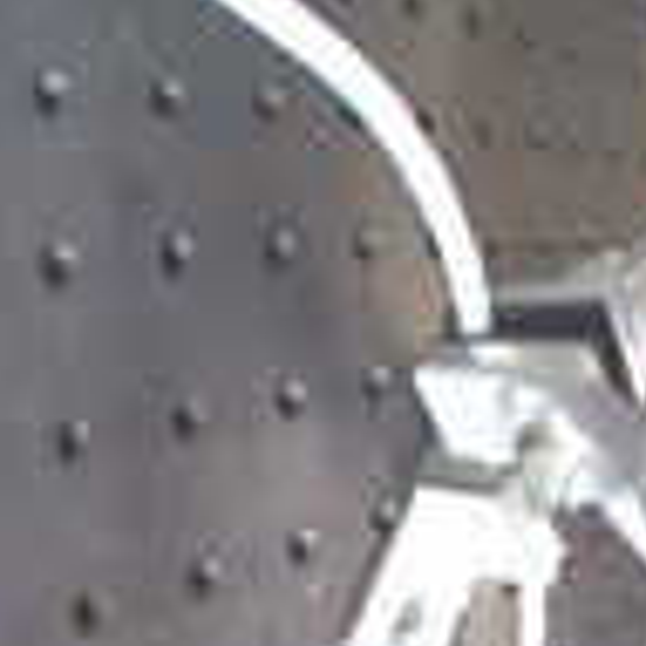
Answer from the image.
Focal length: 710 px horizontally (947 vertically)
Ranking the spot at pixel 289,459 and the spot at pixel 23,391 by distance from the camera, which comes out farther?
The spot at pixel 289,459
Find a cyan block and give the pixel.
Not visible
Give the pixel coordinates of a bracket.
445,574
